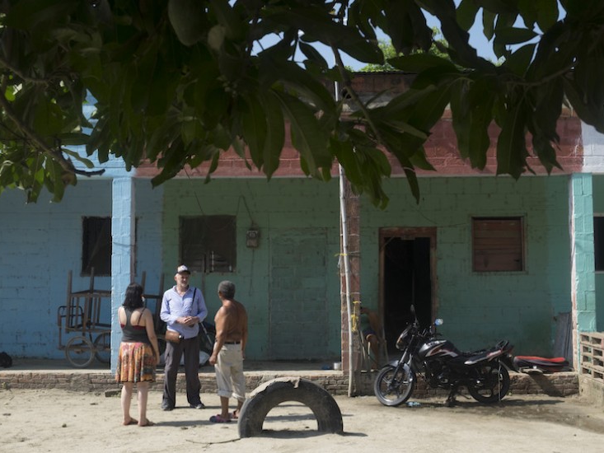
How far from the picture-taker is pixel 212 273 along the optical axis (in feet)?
46.1

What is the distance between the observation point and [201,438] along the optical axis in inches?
341

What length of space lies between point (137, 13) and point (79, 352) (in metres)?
11.2

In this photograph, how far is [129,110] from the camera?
2682 millimetres

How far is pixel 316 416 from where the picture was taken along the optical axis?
8609mm

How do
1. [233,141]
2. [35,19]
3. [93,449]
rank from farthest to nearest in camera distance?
[93,449] → [233,141] → [35,19]

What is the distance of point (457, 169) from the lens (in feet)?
38.8

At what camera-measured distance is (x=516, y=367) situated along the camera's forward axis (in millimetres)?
11472

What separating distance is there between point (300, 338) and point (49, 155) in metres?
9.76

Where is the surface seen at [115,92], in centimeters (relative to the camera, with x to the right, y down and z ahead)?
(-59, -42, 269)

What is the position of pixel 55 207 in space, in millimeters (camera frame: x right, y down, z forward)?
(-4075, -307, 14112)

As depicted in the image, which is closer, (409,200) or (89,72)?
(89,72)

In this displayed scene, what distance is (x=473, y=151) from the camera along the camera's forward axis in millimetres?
2988

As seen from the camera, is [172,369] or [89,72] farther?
[172,369]

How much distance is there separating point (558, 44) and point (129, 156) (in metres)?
1.76

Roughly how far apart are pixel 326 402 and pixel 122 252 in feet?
14.7

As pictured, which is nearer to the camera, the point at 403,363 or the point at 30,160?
the point at 30,160

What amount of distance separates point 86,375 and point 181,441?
3.80 metres

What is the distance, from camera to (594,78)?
2.51m

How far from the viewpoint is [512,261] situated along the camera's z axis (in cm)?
1395

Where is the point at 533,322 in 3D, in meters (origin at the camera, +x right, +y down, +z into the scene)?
(3.74, 1.55, 13.77)

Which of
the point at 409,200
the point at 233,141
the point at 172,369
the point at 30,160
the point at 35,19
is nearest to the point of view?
the point at 35,19

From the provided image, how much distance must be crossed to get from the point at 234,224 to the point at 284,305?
1566 mm
